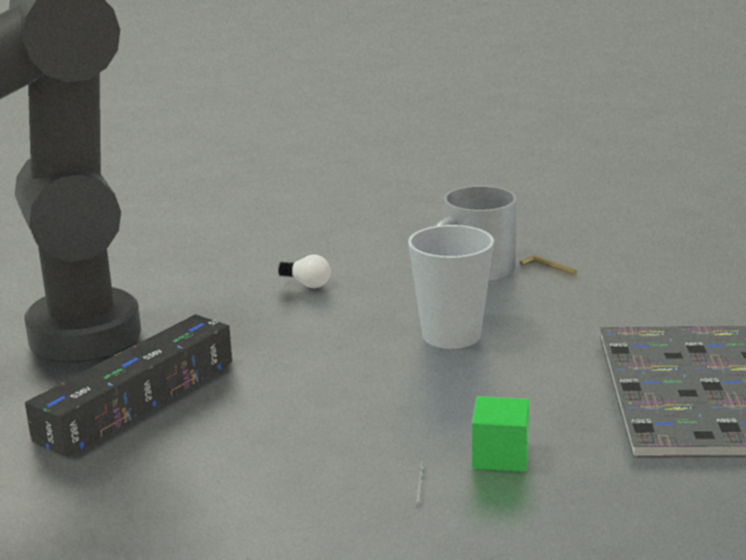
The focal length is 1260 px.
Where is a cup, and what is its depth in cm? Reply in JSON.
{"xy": [450, 282], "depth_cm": 117.7}
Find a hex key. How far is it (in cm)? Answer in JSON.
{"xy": [547, 263], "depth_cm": 138.7}
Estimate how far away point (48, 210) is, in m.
1.150
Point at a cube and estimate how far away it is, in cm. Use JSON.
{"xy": [500, 434], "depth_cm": 100.2}
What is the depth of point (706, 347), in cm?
117.7
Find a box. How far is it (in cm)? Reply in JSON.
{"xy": [127, 385], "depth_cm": 109.4}
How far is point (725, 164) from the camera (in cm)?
167.8
